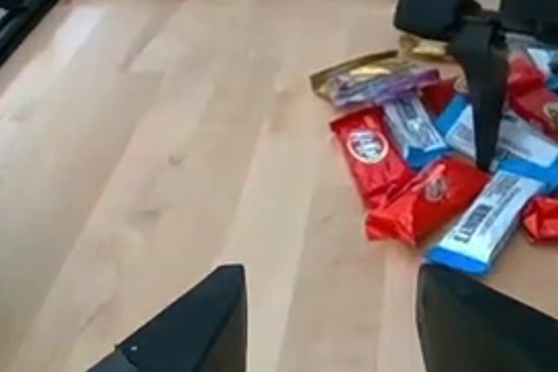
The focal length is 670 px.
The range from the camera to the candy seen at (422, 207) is 37 cm.
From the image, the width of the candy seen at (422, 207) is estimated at 3 cm.
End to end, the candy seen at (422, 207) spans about 7 cm.
